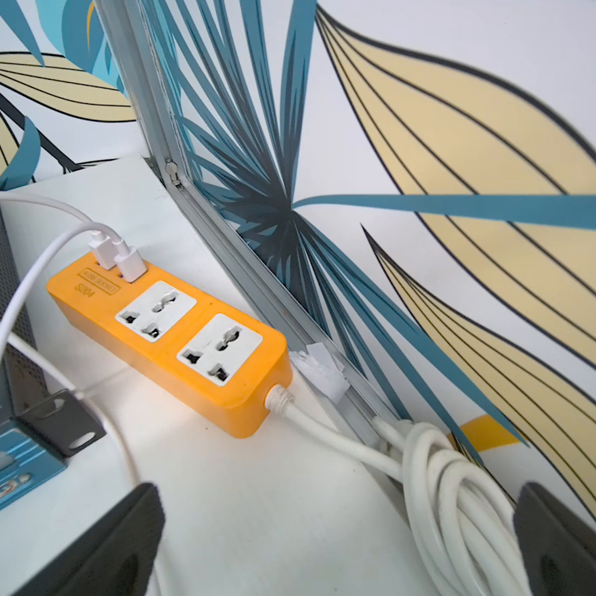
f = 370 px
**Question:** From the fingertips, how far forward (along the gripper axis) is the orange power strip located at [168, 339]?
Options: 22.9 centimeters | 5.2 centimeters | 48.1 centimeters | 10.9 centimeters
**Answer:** 10.9 centimeters

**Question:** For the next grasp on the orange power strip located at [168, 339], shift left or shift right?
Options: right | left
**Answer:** left

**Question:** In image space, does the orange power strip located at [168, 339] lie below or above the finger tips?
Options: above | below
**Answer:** above

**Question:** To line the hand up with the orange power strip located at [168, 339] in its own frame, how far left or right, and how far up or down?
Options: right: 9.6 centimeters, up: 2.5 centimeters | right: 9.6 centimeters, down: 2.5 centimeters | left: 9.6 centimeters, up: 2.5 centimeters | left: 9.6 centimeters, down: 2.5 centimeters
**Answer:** left: 9.6 centimeters, down: 2.5 centimeters

